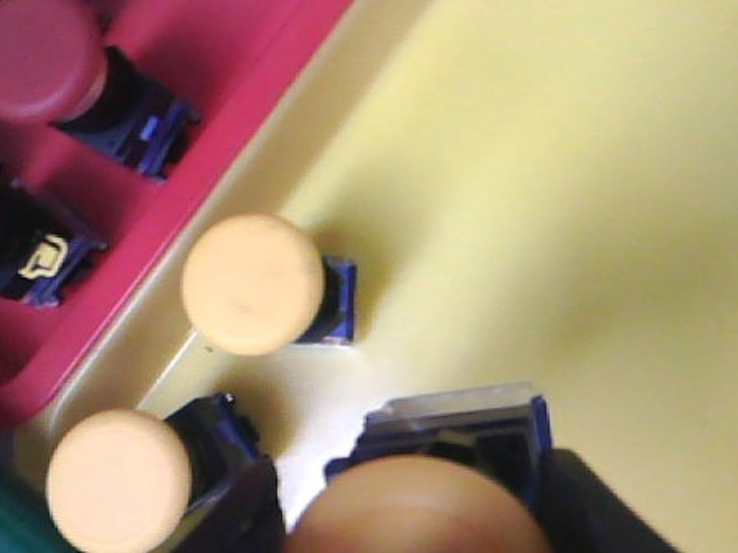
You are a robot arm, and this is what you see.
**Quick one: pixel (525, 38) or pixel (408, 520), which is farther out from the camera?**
pixel (525, 38)

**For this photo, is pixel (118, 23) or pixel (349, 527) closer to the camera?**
pixel (349, 527)

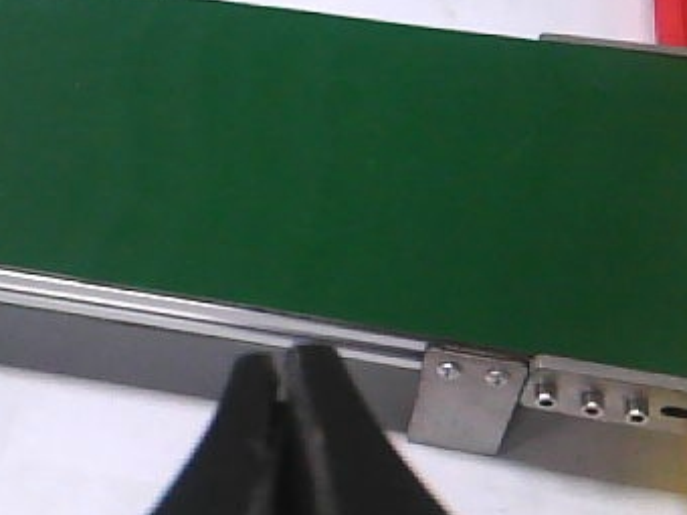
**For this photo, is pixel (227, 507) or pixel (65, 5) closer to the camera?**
pixel (227, 507)

